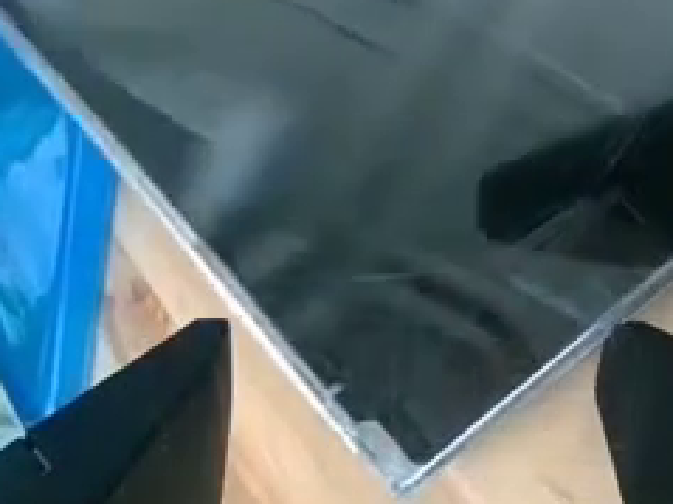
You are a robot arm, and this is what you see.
Q1. Depth reading at pixel (381, 463)?
A1. 6.5in

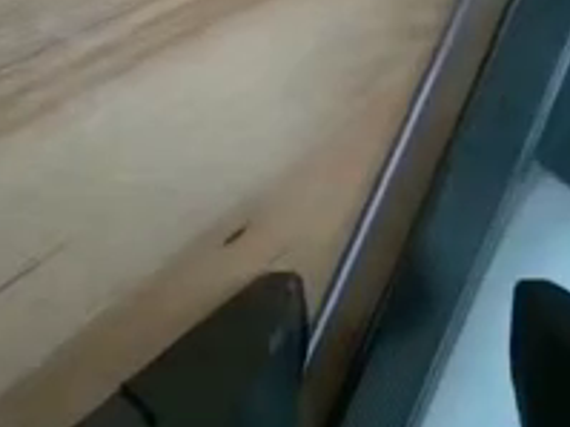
Q2. Depth reading at pixel (1, 179)?
A2. 3.8in

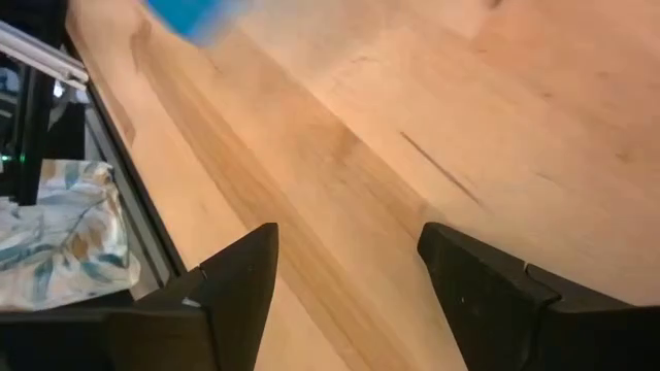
Q3. Depth reading at pixel (500, 164)?
A3. 3.5in

